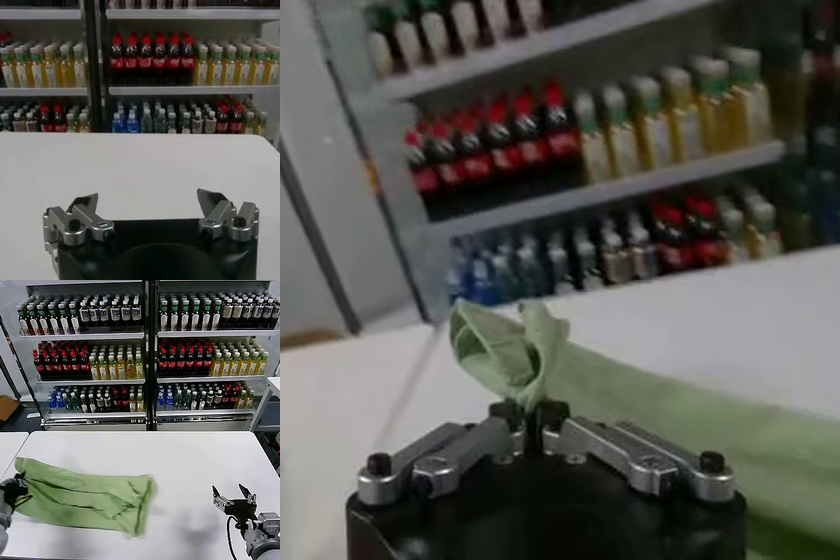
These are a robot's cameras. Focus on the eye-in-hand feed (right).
i need the depth for the point at column 635, row 253
Tell me briefly.
Estimated at 4.3 ft.
Which is farther from the spot the photo was taken from, the point at column 541, row 233 or the point at column 323, row 308? Tell me briefly.
The point at column 323, row 308, I'd say.
Determine whether the point at column 610, row 269 is located at a distance greater than 10 ft from the camera. (Y/N)
N
What is the depth value of the point at column 470, row 389? Tell me briefly.
About 1.5 ft from the camera.
Is the camera more than 8 ft away from the point at column 656, row 174? (Y/N)
N
